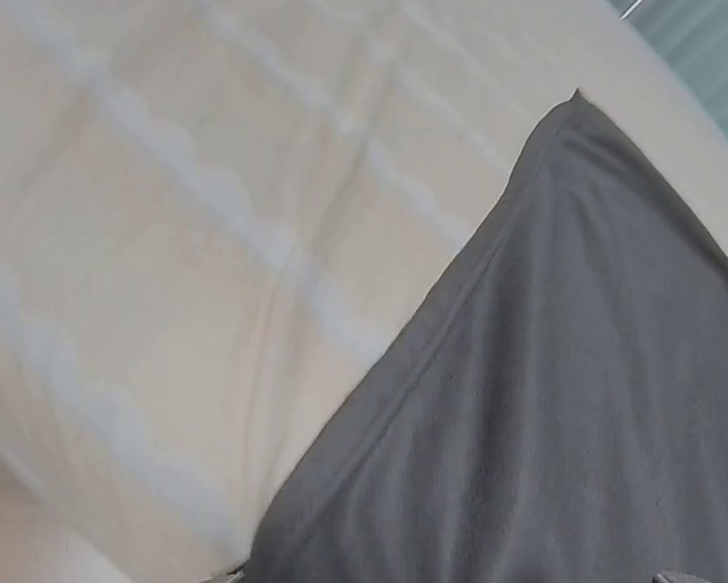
how much behind the spot at (x=173, y=538) is the spot at (x=366, y=97)
Use millimetres. Reply in plain English.
109 millimetres behind.
Tell me: the spot at (x=459, y=119) or the spot at (x=340, y=461), which is nearer the camera? Reply in plain English.
It looks like the spot at (x=340, y=461) is nearer.
Is the spot at (x=179, y=130) set back farther from the camera than the spot at (x=692, y=180)?
no
does the camera sit more than 300 millimetres from the spot at (x=535, y=378)
no
